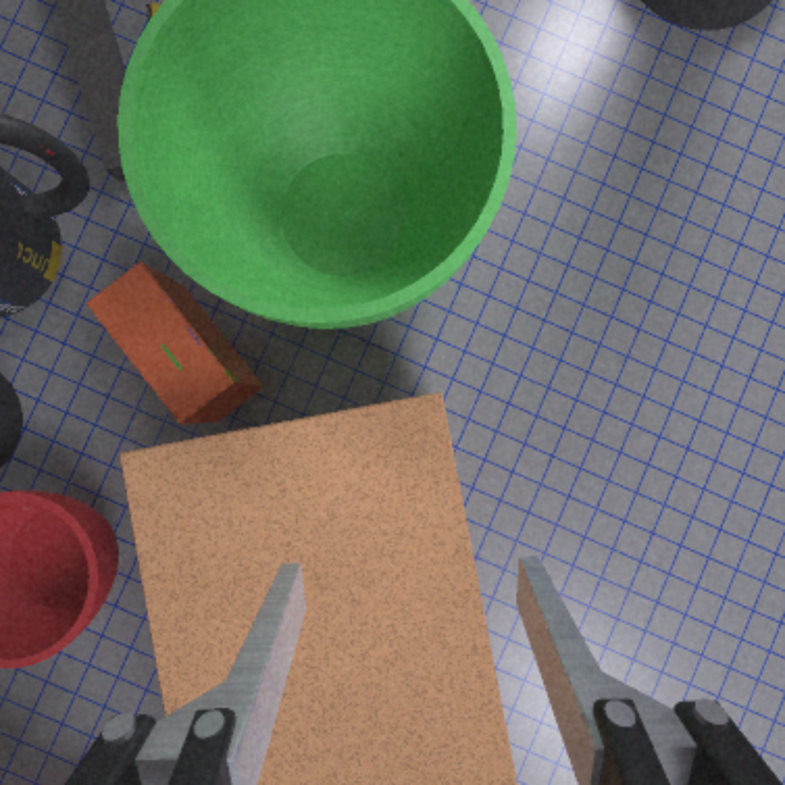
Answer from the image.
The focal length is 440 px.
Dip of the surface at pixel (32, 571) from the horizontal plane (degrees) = 0 deg
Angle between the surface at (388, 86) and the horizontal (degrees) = 59 deg
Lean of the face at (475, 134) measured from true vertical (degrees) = 16 deg
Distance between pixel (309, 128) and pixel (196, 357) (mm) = 123mm
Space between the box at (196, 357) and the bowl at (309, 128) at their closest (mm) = 20mm
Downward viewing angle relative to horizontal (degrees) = 87 deg
